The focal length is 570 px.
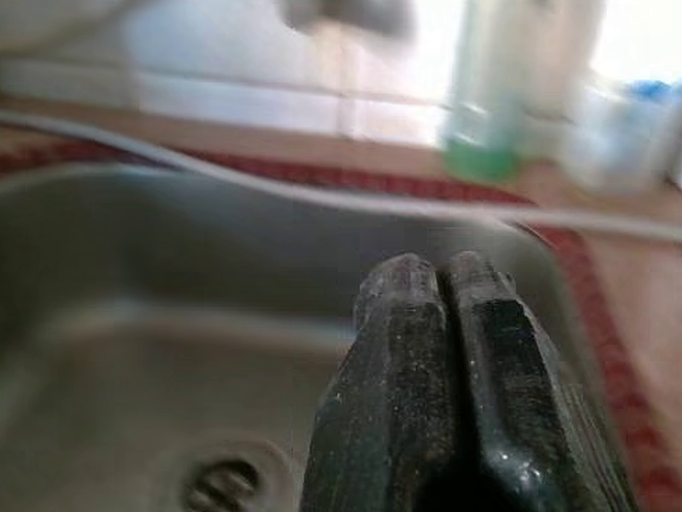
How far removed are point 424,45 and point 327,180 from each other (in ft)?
0.45

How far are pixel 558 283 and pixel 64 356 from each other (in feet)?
1.24

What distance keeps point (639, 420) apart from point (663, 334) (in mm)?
70

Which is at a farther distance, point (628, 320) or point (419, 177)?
point (419, 177)

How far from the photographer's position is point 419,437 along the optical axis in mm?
57

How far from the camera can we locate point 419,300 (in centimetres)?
7.4

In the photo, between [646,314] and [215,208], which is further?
[215,208]

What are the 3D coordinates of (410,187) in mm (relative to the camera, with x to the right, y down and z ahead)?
(53, -52, 422)

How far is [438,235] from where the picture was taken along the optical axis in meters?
0.41

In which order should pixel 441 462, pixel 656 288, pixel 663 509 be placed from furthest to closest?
pixel 656 288 → pixel 663 509 → pixel 441 462

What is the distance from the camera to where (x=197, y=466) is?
0.41 metres

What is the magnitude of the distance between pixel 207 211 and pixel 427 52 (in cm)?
21.6

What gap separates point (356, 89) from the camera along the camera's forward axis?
1.545 ft

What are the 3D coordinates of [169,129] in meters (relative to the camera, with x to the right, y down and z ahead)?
(-0.144, -0.107, 0.482)

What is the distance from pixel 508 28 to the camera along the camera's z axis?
36.9 cm

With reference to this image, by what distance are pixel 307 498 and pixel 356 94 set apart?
44.7 cm

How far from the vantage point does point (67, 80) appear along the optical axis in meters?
0.50

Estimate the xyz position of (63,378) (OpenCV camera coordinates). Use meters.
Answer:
(-0.214, 0.095, 0.452)

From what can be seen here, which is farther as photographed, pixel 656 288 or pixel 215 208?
pixel 215 208

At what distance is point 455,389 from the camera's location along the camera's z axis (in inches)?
2.49

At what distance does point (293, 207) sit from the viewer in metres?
0.42

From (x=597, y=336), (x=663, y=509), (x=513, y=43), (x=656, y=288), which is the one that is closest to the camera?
(x=663, y=509)

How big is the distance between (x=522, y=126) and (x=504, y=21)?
3.17 inches
